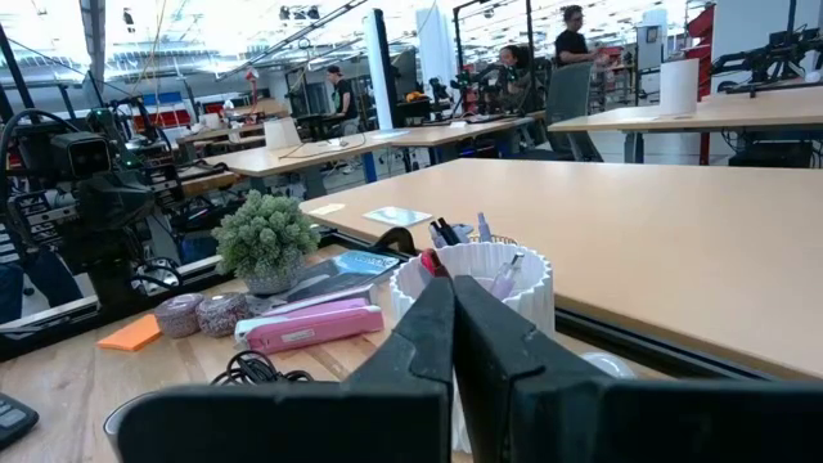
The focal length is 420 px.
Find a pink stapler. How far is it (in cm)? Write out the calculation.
Position in the image: (318, 323)
Endpoints: (237, 340), (379, 311)
Span in pixels = sqrt((379 - 237)**2 + (340 - 311)**2) = 145 px
True span ~ 16.2 cm
Depth = focal length * true span / span in pixels = 420 * 16.2 / 145 = 46.9 cm
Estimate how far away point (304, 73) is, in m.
4.811
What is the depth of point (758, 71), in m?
2.504
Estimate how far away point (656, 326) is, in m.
0.424
